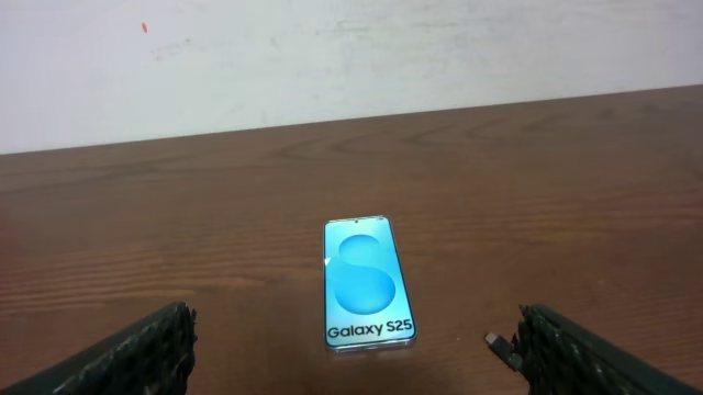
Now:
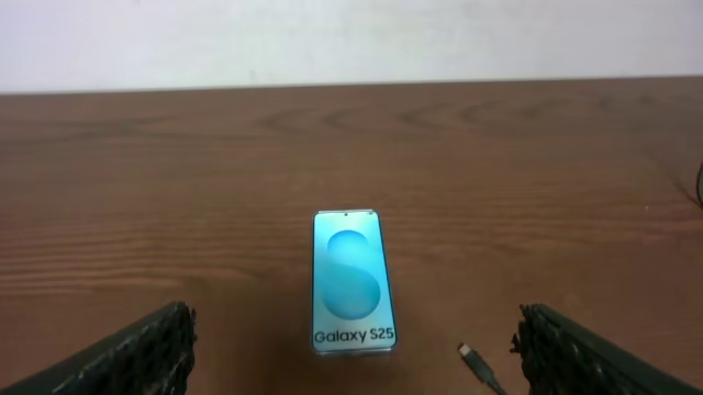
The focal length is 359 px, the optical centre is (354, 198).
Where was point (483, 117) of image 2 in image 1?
[487, 135]
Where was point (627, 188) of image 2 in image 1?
[644, 181]
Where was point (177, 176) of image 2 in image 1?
[193, 202]
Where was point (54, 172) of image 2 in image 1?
[79, 208]
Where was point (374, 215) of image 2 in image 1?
[384, 220]
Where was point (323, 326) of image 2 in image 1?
[337, 322]
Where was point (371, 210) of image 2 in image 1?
[382, 216]
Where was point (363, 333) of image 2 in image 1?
[379, 326]
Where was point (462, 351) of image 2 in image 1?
[489, 339]
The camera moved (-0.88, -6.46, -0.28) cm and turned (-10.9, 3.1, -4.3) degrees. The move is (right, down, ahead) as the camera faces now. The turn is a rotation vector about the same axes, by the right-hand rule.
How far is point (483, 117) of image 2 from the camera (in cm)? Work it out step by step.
Match in image 1: (487, 135)
Lens distortion: small
With the camera's turn undone = (487, 135) rotated by (10.9, -3.1, 4.3) degrees = (478, 73)
Disparity in y = 73 - 117 = -44 px
Pixels from centre = 73 - 198 = -125 px
Depth = (focal length * move down - pixels from centre * move ahead) / disparity = (359 * (-6.46) - (-125) * (-0.28)) / (-44) = (-2319.14 - 35) / (-44) = -2354.14 / (-44) = 53.5 cm
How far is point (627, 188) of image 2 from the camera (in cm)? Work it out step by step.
Match in image 1: (644, 181)
Lens distortion: small
With the camera's turn undone = (644, 181) rotated by (10.9, -3.1, 4.3) degrees = (622, 134)
Disparity in y = 134 - 188 = -54 px
Pixels from centre = 134 - 198 = -64 px
Depth = (focal length * move down - pixels from centre * move ahead) / disparity = (359 * (-6.46) - (-64) * (-0.28)) / (-54) = (-2319.14 - 17.92) / (-54) = -2337.06 / (-54) = 43.3 cm
